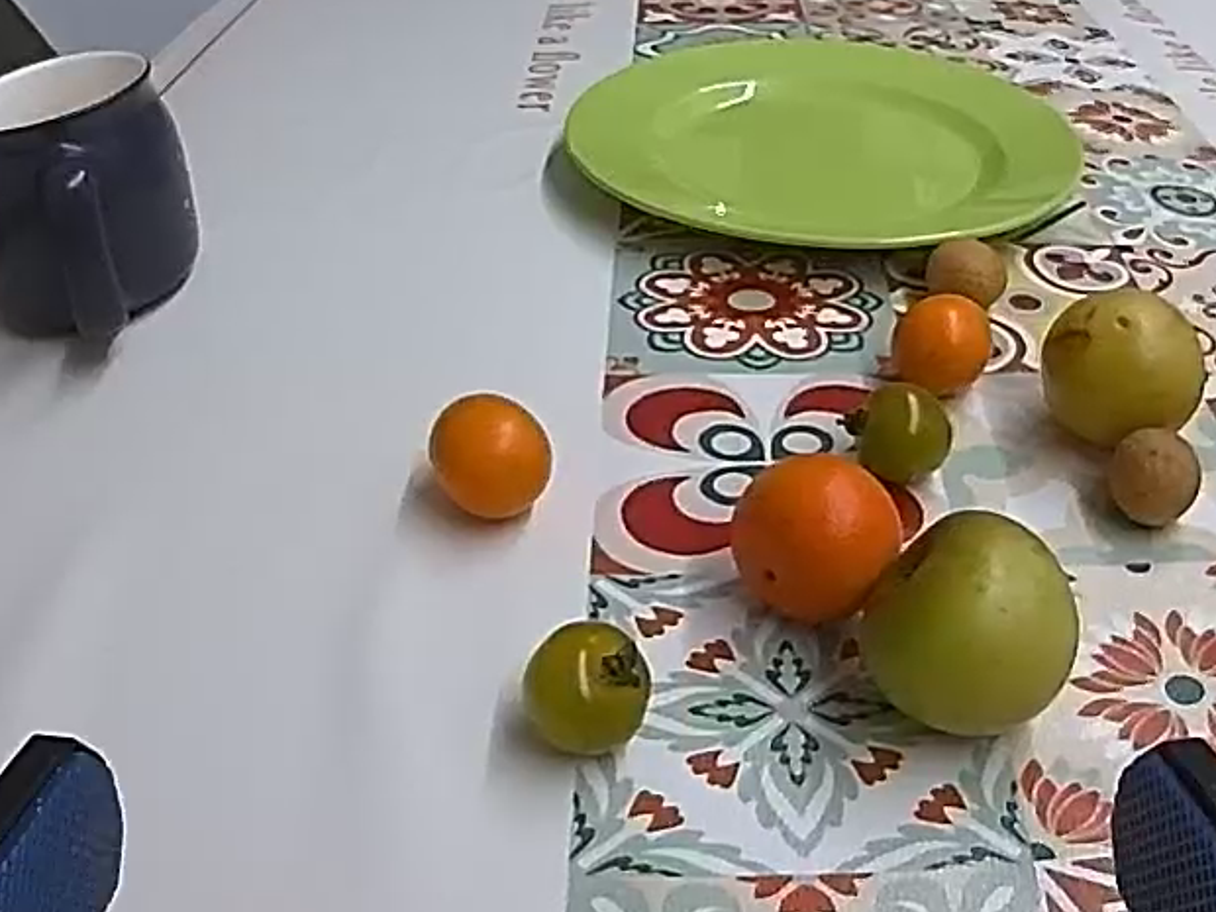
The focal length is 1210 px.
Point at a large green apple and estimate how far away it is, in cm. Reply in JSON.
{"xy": [973, 616], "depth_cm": 24.0}
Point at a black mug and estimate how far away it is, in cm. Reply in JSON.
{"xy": [67, 155], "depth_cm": 37.7}
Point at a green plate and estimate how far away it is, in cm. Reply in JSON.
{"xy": [754, 138], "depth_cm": 52.6}
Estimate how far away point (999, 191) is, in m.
0.46
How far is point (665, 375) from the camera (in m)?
0.38
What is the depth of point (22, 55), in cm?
61.8
